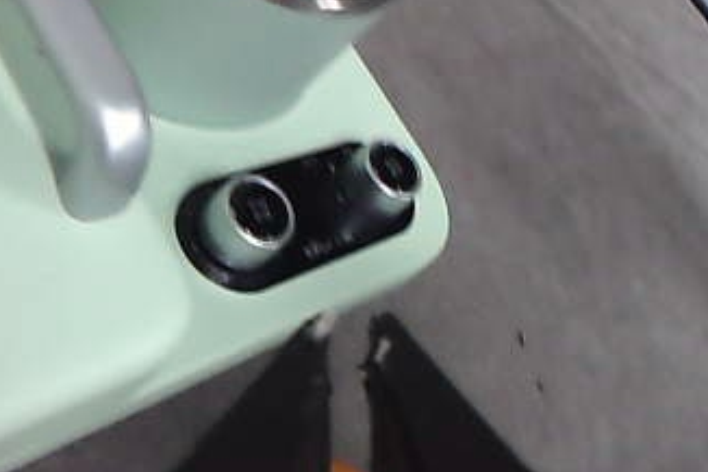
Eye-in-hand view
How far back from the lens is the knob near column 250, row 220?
around 37.3 cm
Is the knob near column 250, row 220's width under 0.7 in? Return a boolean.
false
